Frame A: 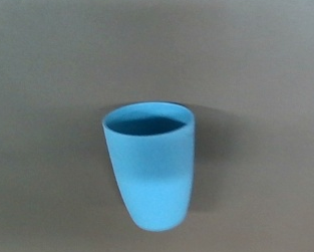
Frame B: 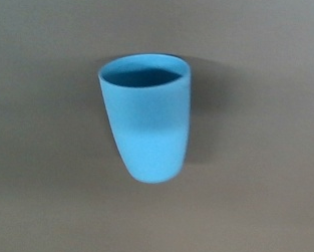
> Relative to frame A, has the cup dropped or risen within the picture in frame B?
risen
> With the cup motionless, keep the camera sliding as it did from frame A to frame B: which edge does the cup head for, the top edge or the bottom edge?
the top edge
